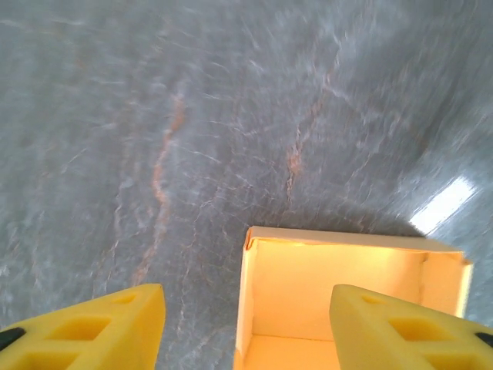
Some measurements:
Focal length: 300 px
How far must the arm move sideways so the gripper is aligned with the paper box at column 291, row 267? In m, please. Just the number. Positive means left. -0.038
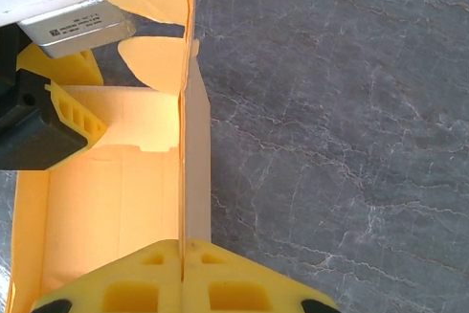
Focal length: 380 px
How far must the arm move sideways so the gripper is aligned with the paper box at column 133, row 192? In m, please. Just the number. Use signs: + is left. +0.035
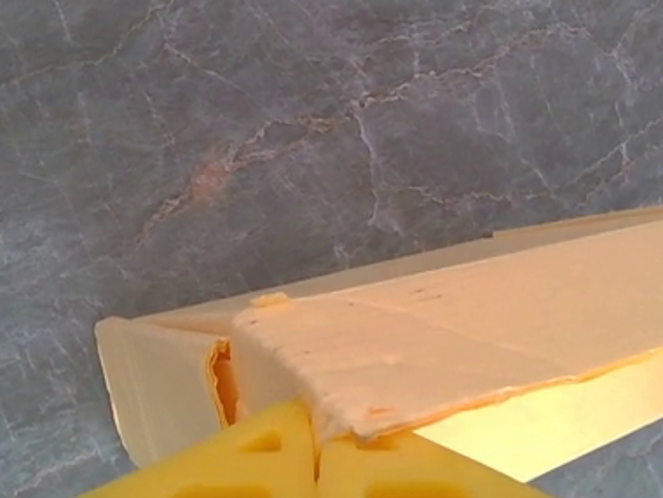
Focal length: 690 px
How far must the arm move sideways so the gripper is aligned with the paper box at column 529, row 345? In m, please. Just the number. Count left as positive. -0.035
